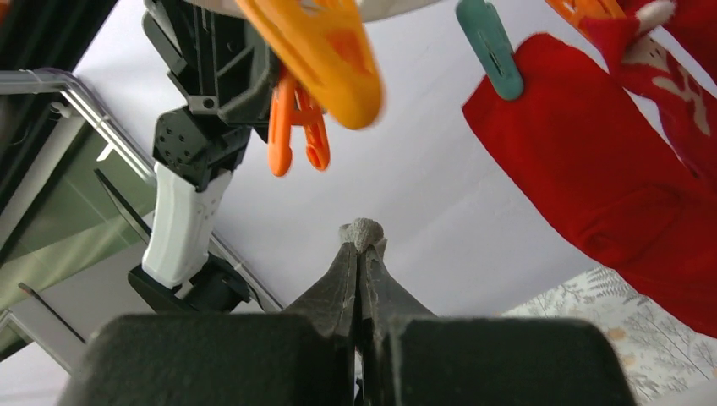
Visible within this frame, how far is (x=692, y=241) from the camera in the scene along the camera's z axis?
0.198 m

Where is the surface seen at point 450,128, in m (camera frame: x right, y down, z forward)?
(0.152, -0.136, 0.630)

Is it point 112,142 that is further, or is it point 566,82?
point 112,142

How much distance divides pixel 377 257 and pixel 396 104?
554mm

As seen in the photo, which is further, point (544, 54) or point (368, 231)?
point (544, 54)

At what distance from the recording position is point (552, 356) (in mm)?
31

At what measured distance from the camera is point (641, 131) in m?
0.189

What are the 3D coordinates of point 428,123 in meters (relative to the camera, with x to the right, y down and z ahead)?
(0.115, -0.145, 0.637)

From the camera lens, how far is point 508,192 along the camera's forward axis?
64.0 cm

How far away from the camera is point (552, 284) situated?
0.642 meters

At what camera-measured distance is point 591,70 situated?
0.605 ft

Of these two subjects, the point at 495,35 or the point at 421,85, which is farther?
the point at 421,85

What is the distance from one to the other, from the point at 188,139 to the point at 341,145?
0.397m

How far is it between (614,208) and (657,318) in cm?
35.3

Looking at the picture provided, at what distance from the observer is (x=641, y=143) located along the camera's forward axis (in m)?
0.190

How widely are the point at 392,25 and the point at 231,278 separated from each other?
1.538 ft

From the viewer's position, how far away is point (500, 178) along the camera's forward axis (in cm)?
63.6

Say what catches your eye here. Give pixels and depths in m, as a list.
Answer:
- red sock (609, 178): 0.197 m
- held orange clip (282, 127): 0.150 m
- teal clip (490, 42): 0.179 m
